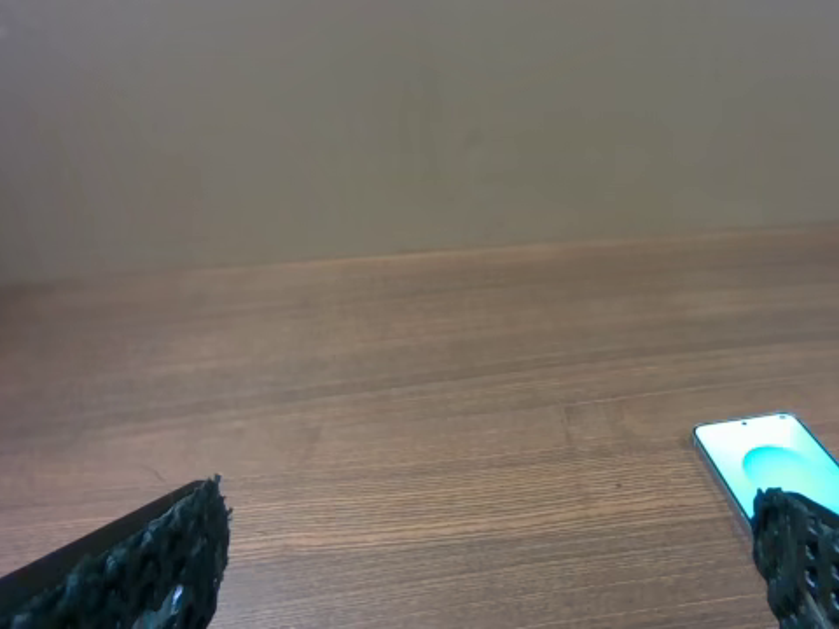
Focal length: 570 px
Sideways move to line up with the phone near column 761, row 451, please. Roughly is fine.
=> It's 15 cm right.
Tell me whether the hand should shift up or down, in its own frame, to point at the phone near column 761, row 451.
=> You'd move down.
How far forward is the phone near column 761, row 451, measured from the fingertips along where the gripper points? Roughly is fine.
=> That'd be 19 cm.
